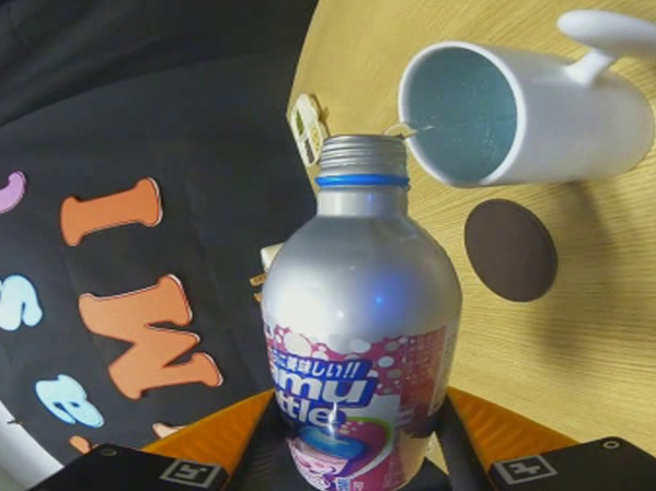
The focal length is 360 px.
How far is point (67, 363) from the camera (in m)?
0.577
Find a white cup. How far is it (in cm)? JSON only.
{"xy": [526, 116], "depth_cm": 8.2}
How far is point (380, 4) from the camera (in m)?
0.222
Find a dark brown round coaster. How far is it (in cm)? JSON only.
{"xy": [510, 250], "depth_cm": 20.4}
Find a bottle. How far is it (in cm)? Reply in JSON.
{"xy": [360, 294], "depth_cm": 9.3}
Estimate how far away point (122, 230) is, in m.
0.599
